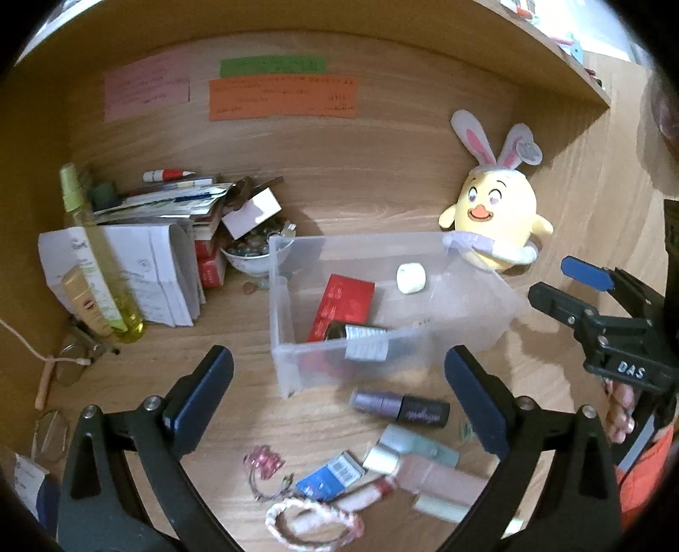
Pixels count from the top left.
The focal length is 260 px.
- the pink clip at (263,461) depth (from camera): 17.0 centimeters
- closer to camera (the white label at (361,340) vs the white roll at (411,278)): The white label
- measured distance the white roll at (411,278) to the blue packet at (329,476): 24.9 centimeters
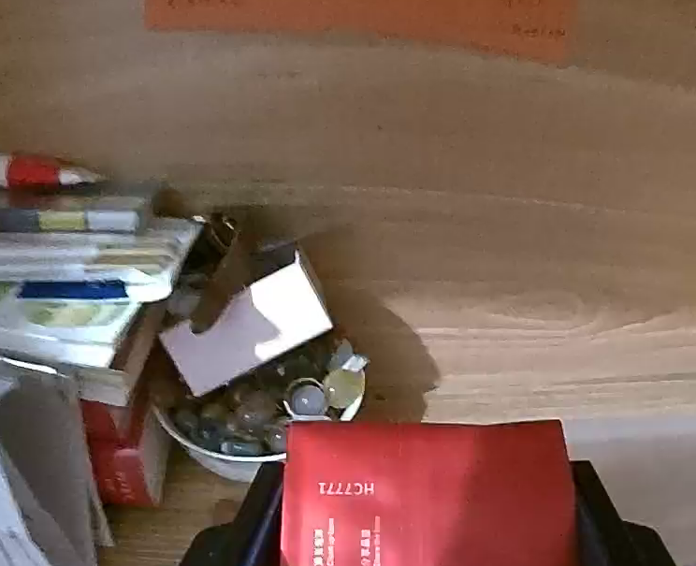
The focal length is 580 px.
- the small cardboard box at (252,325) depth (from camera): 25.0 centimeters
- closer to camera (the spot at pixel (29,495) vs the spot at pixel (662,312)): The spot at pixel (29,495)
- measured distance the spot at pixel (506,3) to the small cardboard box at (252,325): 19.4 centimeters
